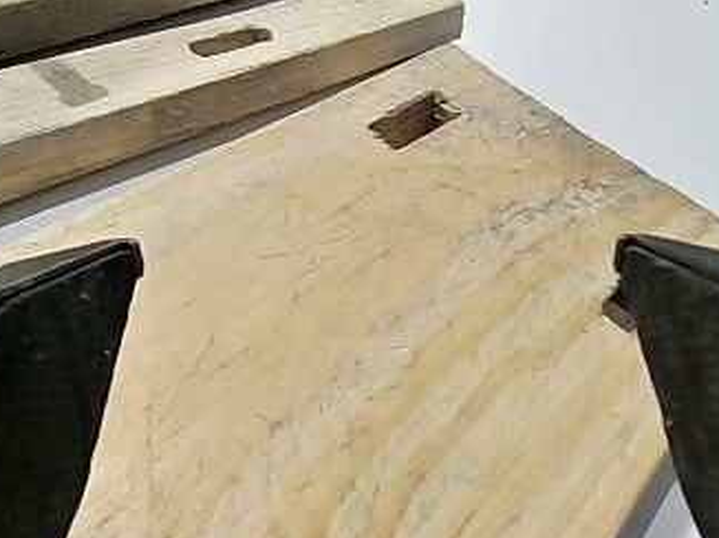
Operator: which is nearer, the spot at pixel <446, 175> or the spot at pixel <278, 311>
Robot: the spot at pixel <278, 311>
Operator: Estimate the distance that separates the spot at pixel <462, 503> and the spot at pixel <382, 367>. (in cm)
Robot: 3.3 centimeters
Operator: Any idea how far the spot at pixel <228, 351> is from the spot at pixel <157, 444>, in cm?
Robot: 2.4 centimeters
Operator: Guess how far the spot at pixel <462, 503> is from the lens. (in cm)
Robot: 13.4 centimeters
